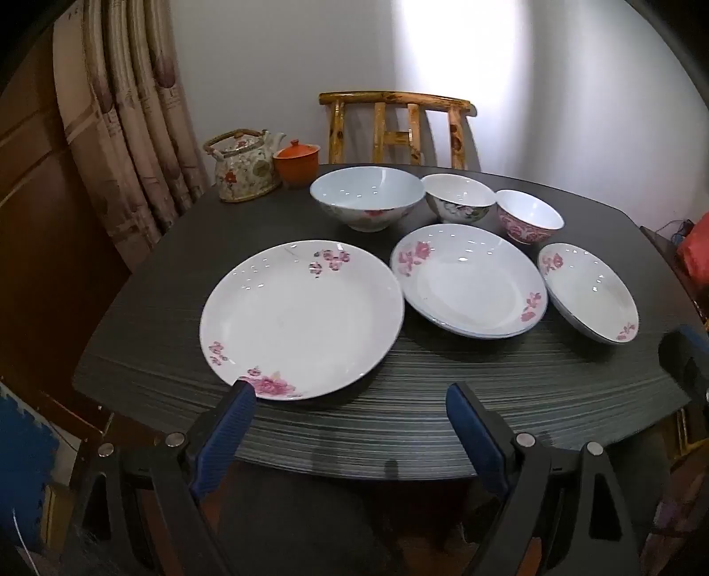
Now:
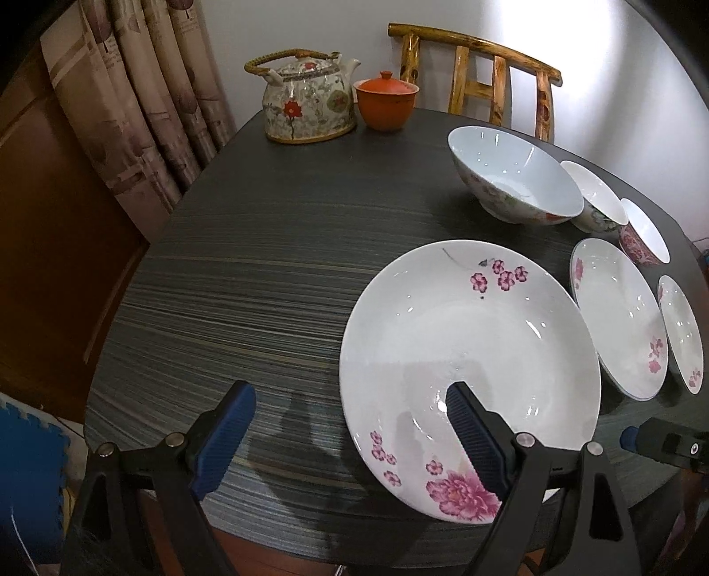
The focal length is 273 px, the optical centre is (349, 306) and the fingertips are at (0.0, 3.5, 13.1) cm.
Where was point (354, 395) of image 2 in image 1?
[210, 340]
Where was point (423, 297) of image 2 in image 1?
[270, 280]
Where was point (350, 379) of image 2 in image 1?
[207, 332]
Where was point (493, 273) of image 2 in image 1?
[325, 259]
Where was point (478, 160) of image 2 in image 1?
[341, 192]
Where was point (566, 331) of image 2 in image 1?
[379, 289]
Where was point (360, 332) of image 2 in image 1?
[217, 307]
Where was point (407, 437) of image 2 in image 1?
[241, 354]
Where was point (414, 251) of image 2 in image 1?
[263, 252]
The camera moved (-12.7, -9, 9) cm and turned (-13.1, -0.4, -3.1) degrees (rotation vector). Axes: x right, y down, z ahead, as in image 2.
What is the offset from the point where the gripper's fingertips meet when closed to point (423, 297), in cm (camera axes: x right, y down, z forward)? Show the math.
Same point in image 1: (270, 280)
Lens distortion: small
Corrected for the turn = (270, 280) rotated by (13.1, 0.4, 3.1) degrees = (271, 210)
Parallax in x = 271 - 423 = -152 px
Pixels from centre = 271 - 349 = -78 px
Depth = (focal length · move right - pixels from centre · move ahead) / parallax = (273 · (-12.7) - (-78) · 9) / (-152) = (-3467.1 - (-702)) / (-152) = -2765.1 / (-152) = 18.2 cm
Right of the camera = (x - centre x) · depth / focal length = (423 - 349) · 18.2 / 273 = 4.9 cm
Down from the camera = (y - centre y) · depth / focal length = (297 - 306) · 18.2 / 273 = -0.6 cm
From the fingertips = (right, down, depth) - fingertips = (4.9, -0.6, 18.2) - (0.0, 3.5, 13.1) = (4.9, -4.1, 5.1) cm
Is that point where the fingertips would close? no
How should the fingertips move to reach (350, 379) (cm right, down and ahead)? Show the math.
Same point in image 1: (207, 332)
Lens distortion: too large to triangulate
Estimated depth ≈ 13.9 cm
Right of the camera = (x - centre x) · depth / focal length = (350 - 349) · 13.9 / 273 = 0.1 cm
Down from the camera = (y - centre y) · depth / focal length = (379 - 306) · 13.9 / 273 = 3.7 cm
From the fingertips = (right, down, depth) - fingertips = (0.1, 3.7, 13.9) - (0.0, 3.5, 13.1) = (0.1, 0.2, 0.8) cm
Is that point where the fingertips would close? maybe
